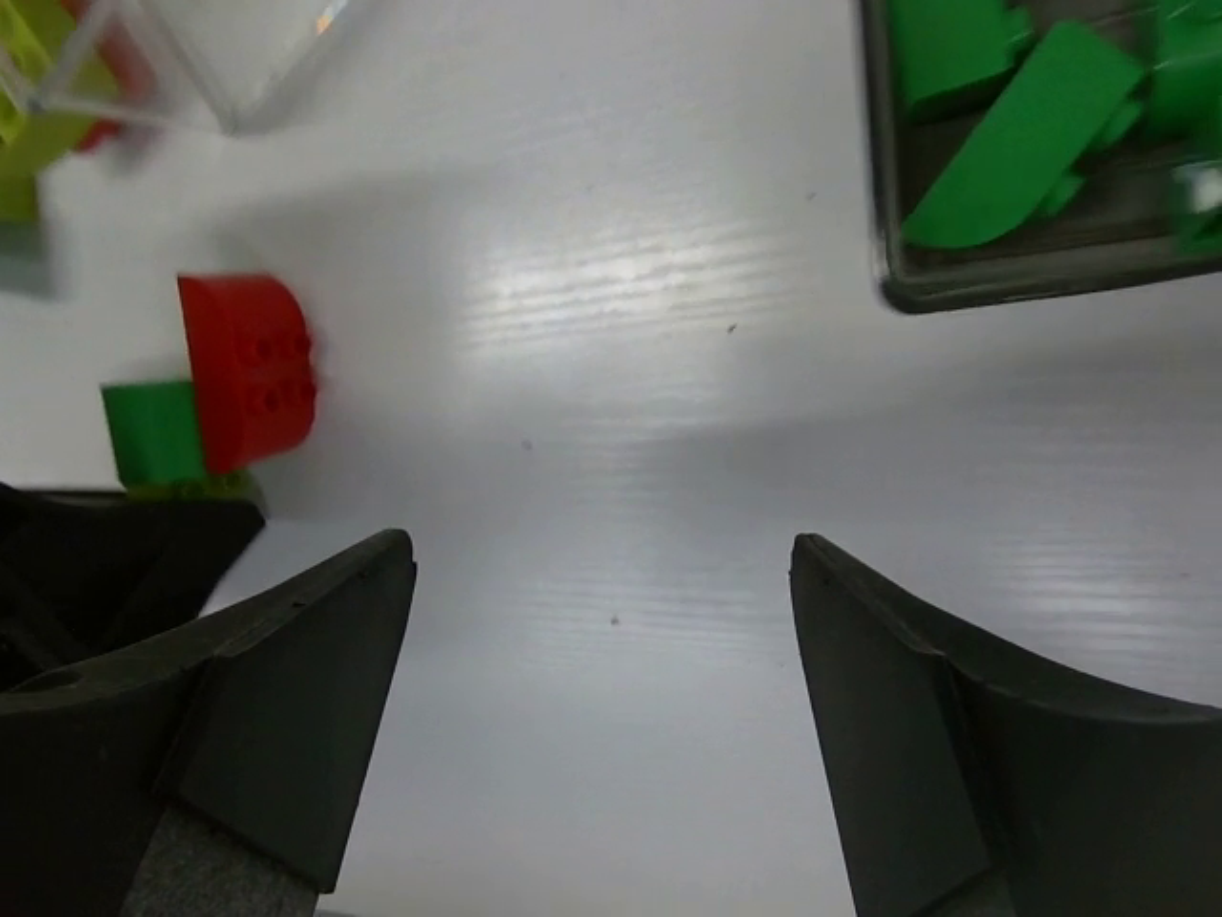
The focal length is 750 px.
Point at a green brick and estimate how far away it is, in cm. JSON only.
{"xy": [155, 425], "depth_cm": 23.0}
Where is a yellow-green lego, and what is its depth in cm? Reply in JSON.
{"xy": [62, 128], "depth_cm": 23.0}
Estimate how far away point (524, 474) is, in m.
0.239
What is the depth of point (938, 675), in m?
0.080
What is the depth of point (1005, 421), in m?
0.191
